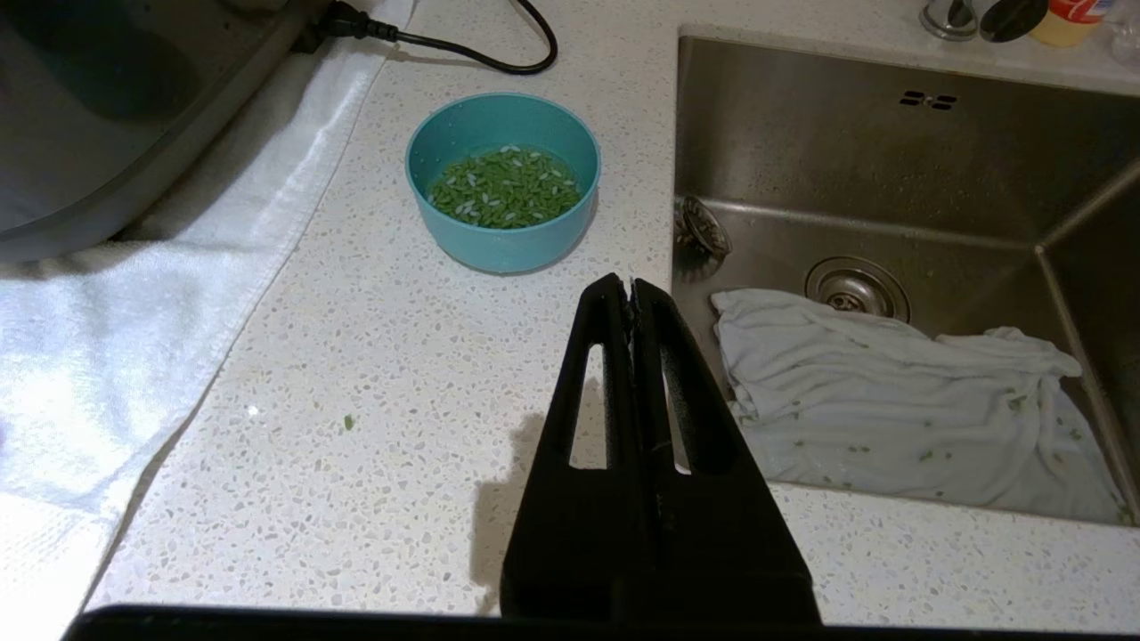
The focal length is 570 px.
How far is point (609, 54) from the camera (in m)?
0.442
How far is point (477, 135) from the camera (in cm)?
34.7
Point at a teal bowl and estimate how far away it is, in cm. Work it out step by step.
Pixel: (488, 121)
Endpoints: (502, 93), (502, 272)
Size in the image = 272 - 93 = 179 px
Actual size ≈ 10.6 cm
Depth = focal length × actual size / size in the image = 570 × 10.6 / 179 = 33.8 cm
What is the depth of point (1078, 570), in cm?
27.0
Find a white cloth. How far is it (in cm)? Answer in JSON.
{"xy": [125, 314], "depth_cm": 30.5}
